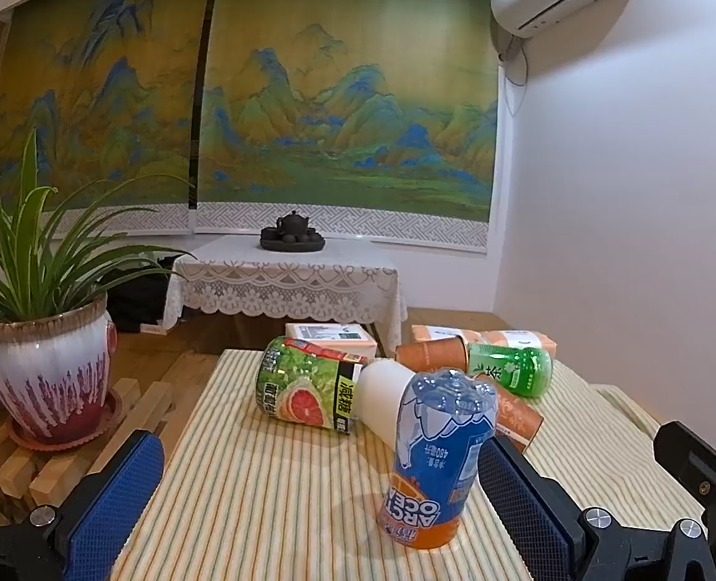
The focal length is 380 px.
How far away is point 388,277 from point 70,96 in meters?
1.95

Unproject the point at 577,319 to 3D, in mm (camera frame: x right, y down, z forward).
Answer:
(837, 92, 1281)

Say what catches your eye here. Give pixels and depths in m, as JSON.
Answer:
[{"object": "blue-and-orange cup", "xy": [435, 460], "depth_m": 0.214}, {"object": "grapefruit-print can", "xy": [305, 392], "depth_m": 0.344}]

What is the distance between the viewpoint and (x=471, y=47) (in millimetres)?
1649

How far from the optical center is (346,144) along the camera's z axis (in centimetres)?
173.8

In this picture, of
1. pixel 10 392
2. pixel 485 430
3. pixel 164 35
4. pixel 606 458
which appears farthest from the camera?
pixel 164 35

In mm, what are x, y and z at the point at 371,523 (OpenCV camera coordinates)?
(14, 178, 257)

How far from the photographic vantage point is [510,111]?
1752 millimetres

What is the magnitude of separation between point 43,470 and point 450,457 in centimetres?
37.3

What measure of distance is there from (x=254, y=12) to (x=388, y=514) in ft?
6.78

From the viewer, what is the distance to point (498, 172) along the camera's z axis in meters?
1.84

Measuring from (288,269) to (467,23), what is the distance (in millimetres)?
1642

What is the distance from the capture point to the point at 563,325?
1.38 meters

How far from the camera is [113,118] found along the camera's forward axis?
1529 mm

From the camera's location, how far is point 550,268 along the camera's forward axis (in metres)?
1.49

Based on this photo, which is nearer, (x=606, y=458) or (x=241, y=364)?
(x=606, y=458)

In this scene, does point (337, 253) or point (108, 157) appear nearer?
point (337, 253)

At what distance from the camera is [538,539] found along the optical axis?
6.7 centimetres
